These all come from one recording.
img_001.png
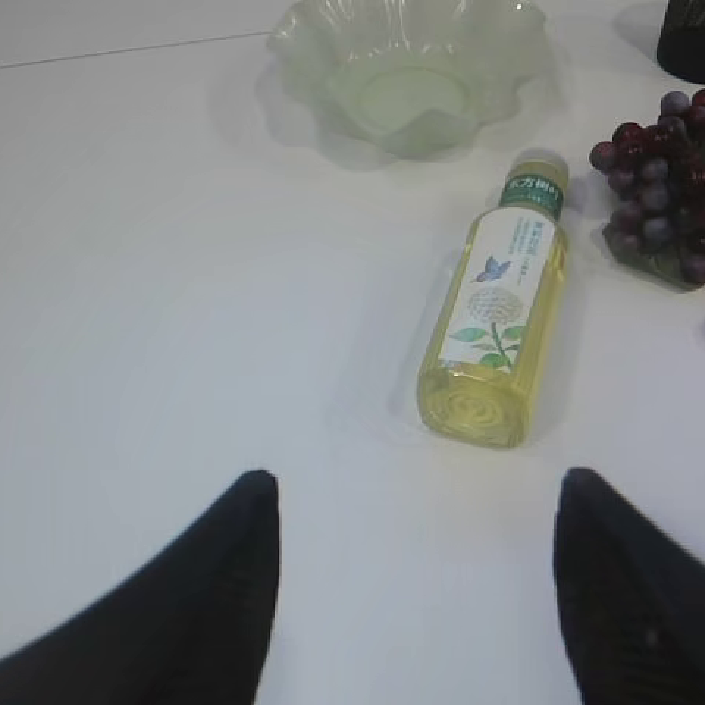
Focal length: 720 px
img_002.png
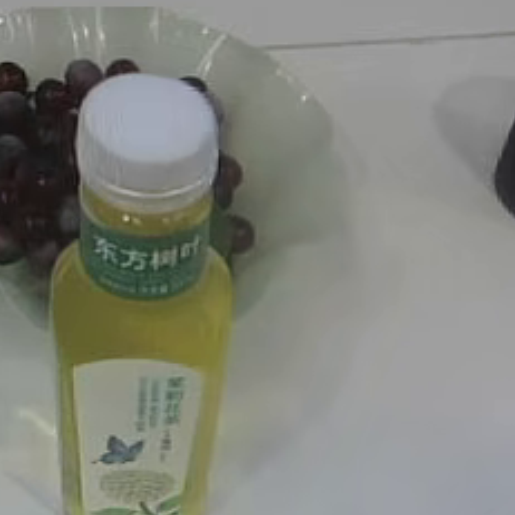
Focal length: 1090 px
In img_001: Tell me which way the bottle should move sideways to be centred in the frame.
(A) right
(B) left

(B) left

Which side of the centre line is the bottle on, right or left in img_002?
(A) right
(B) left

(B) left

